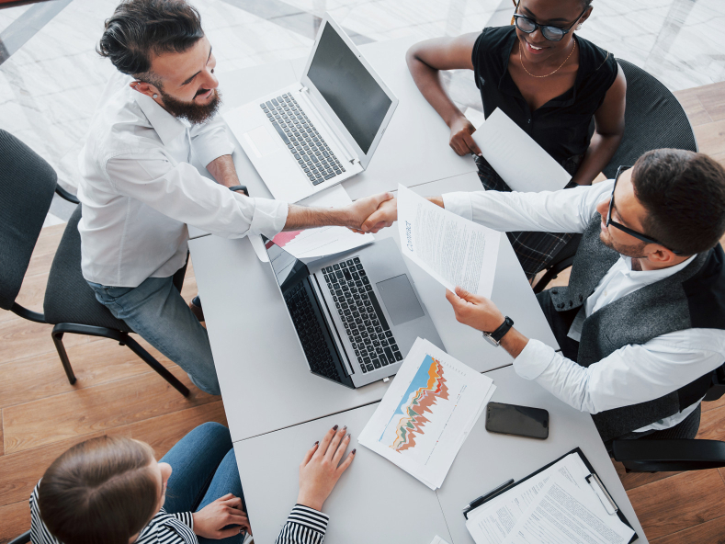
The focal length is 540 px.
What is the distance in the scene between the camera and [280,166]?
1705 mm

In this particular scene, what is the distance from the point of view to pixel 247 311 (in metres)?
1.50

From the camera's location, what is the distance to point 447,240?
1.38m

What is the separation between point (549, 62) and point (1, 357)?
2.36 meters

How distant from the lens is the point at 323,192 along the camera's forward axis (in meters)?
1.67

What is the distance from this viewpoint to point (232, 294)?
5.00 feet

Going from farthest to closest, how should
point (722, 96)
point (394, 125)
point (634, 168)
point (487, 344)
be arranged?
point (722, 96)
point (394, 125)
point (487, 344)
point (634, 168)

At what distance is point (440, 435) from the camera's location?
1.34 m

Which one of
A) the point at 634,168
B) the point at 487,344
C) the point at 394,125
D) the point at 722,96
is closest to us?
the point at 634,168

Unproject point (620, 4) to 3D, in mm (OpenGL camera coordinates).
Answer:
(1613, 1673, -3338)

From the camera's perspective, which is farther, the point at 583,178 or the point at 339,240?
the point at 583,178

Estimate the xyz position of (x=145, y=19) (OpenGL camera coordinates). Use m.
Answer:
(-0.54, 0.63, -1.34)

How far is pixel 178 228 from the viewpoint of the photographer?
1681mm

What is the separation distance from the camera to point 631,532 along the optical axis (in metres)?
1.24

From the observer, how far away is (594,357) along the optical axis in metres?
1.46

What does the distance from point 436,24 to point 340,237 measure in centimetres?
221

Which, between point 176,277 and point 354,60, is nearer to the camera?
point 354,60

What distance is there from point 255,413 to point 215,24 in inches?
102

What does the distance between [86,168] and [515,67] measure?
4.50 feet

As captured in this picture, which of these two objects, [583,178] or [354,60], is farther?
[583,178]

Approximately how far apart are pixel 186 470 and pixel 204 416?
57 centimetres

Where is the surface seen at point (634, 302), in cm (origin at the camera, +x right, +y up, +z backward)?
(68, -8, -134)

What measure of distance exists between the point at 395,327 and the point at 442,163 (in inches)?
24.4
